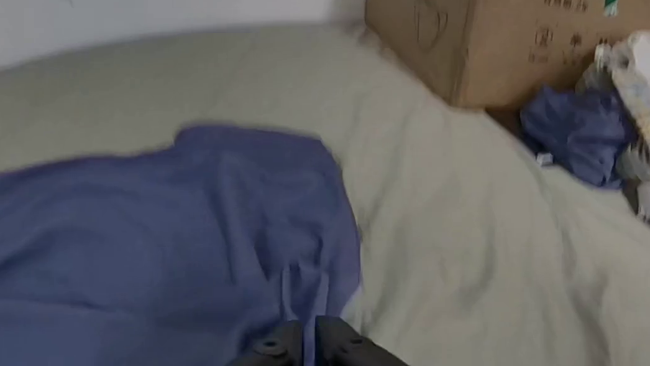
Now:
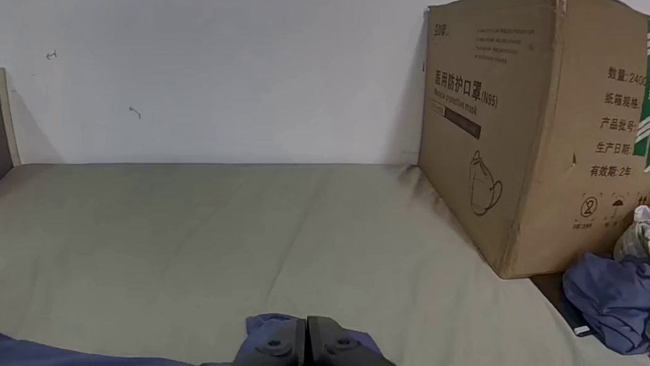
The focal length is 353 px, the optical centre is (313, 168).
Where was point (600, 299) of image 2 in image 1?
[563, 128]
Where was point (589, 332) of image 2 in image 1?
[554, 162]
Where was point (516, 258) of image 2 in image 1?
[466, 85]
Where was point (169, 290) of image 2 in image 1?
[96, 143]
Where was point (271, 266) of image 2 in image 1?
[203, 107]
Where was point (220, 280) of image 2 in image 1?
[148, 126]
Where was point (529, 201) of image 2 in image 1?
[476, 23]
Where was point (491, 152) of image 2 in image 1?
out of view
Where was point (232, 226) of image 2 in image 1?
[165, 80]
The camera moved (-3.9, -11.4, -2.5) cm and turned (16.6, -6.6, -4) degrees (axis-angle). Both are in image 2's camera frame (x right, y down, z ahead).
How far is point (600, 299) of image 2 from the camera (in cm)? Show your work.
Match in image 1: (563, 128)
Lens distortion: too large to triangulate
Depth by eye ≈ 41.3 cm
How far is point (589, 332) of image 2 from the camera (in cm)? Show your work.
Match in image 1: (554, 162)
Lens distortion: too large to triangulate
Depth by eye ≈ 39.3 cm
